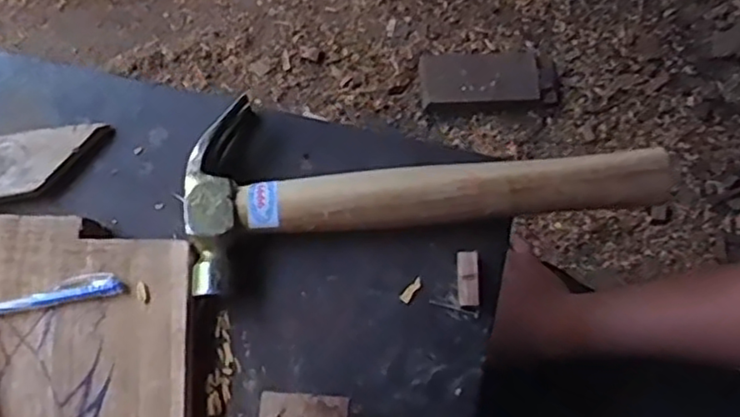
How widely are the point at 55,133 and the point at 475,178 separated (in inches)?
10.68

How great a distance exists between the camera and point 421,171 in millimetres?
400

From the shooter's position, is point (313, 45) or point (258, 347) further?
point (313, 45)

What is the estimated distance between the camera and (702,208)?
1190 millimetres

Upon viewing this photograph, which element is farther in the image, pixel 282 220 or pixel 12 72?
pixel 12 72

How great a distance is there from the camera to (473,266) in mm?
402

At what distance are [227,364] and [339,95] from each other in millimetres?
894

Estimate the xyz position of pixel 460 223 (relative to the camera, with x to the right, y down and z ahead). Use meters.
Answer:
(0.056, 0.010, 0.409)

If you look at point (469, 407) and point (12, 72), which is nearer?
point (469, 407)

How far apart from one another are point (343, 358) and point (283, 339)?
39 millimetres

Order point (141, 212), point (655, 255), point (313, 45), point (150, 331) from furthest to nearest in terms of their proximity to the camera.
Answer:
point (313, 45)
point (655, 255)
point (141, 212)
point (150, 331)

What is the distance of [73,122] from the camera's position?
0.446 m

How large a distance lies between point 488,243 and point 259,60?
0.950 meters

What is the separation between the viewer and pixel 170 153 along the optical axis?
0.441 meters

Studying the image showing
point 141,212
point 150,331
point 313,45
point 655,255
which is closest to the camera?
point 150,331

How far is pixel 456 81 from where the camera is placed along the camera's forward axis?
1.233 m

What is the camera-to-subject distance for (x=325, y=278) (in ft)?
1.362

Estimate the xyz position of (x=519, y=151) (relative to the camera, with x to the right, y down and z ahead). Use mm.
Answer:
(274, -104, 1216)

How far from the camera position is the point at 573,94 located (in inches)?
49.41

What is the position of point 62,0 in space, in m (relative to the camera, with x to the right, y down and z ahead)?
(-0.612, -0.413, 1.321)

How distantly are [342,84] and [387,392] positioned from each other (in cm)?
92.4

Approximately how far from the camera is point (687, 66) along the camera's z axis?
4.197 ft

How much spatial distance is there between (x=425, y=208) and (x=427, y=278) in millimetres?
45
